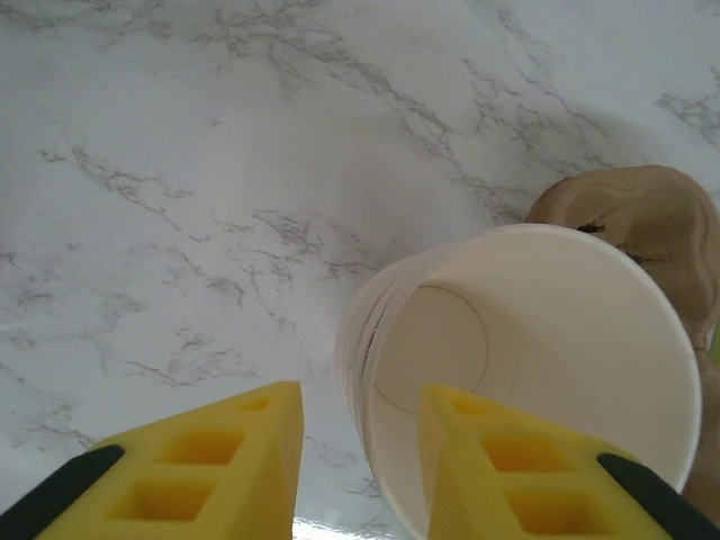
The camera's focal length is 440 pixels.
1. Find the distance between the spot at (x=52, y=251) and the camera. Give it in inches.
10.9 inches
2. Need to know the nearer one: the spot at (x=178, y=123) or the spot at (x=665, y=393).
The spot at (x=665, y=393)
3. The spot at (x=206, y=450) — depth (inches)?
2.9 inches
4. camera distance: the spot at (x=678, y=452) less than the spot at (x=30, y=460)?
Yes
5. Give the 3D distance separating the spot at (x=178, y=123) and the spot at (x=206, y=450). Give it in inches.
10.6 inches
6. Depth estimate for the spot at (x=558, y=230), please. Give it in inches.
4.4 inches
